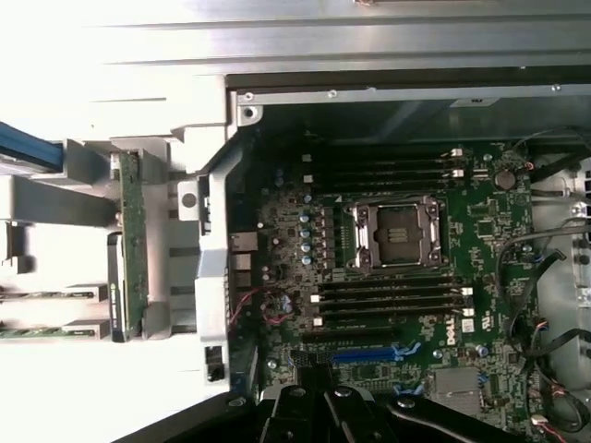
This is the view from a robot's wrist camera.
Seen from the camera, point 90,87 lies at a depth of 38.2 centimetres.
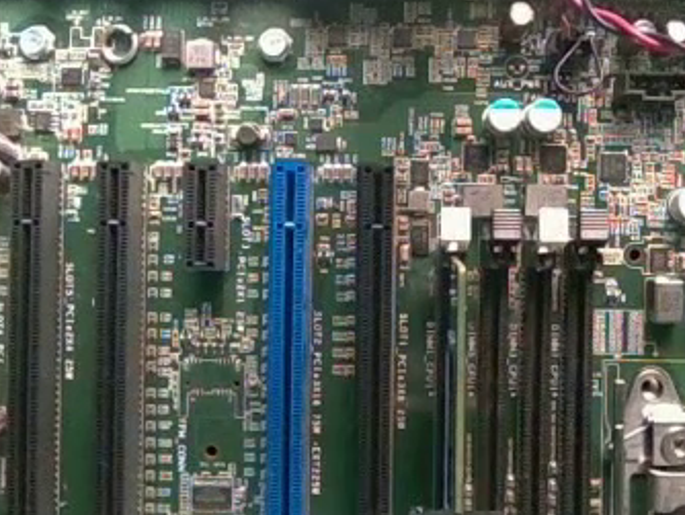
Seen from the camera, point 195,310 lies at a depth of 20.4 centimetres.
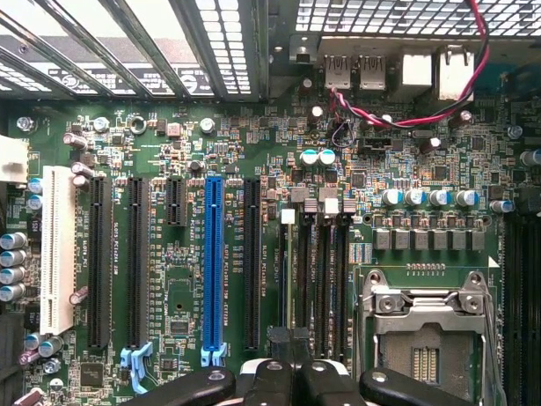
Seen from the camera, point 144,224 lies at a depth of 18.6 centimetres.
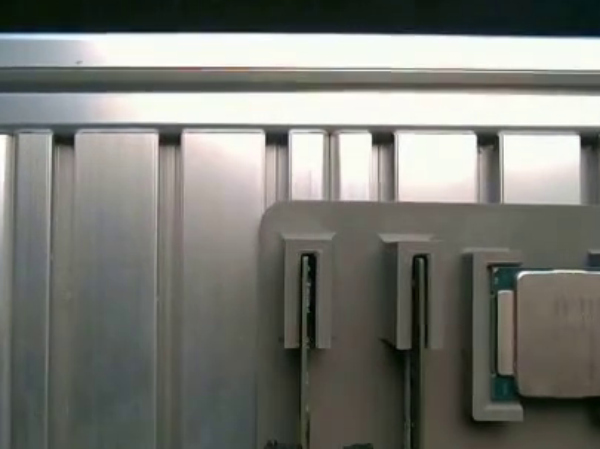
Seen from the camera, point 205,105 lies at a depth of 22.0 centimetres.
